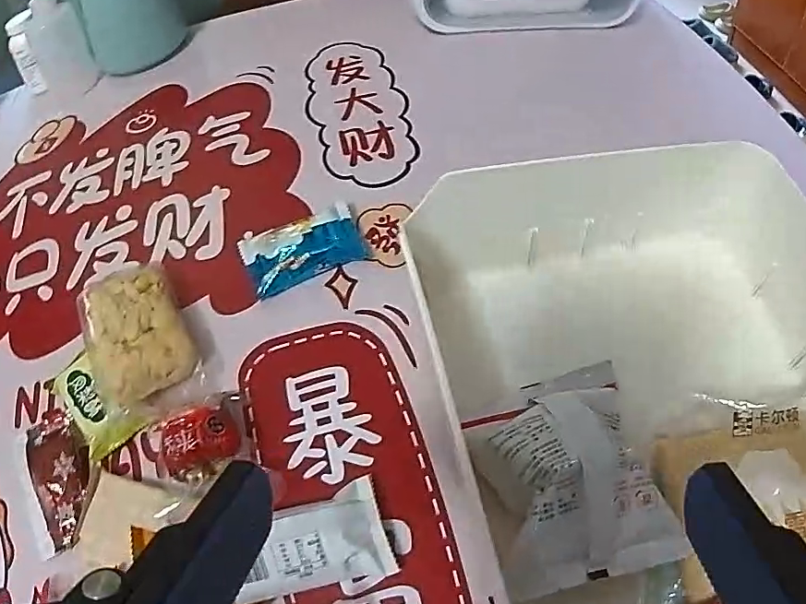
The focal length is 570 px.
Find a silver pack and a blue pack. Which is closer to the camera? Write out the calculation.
Silver pack: pixel (569, 476), depth ≈ 23.7 cm
Blue pack: pixel (306, 250), depth ≈ 34.5 cm
Depths: 23.7 < 34.5
Answer: silver pack
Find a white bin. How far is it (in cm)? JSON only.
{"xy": [661, 171], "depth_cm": 32.2}
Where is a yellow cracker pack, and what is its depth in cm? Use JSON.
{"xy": [137, 337], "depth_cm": 28.7}
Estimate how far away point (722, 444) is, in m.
0.27
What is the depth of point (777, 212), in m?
0.32
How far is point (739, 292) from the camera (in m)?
0.36
